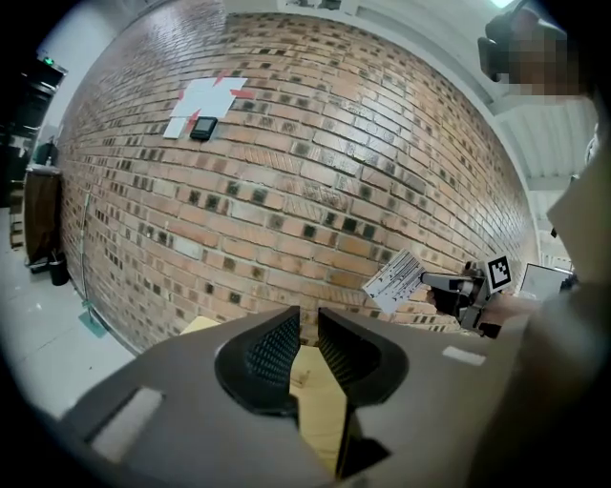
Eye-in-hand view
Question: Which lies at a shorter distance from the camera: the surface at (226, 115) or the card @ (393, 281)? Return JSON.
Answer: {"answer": "card @ (393, 281)"}

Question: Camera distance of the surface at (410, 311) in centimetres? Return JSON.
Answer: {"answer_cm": 53.1}

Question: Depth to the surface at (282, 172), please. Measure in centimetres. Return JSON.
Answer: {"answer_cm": 42.1}

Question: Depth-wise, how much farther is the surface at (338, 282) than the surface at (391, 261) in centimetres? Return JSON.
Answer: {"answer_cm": 19.3}

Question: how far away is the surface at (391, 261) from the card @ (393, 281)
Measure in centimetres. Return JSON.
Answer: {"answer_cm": 4.5}

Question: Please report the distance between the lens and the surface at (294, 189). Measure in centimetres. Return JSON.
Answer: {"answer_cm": 43.0}

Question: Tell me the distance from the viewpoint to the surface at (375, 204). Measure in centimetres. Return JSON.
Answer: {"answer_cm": 45.6}

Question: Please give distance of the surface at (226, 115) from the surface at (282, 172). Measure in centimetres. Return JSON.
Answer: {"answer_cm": 31.4}

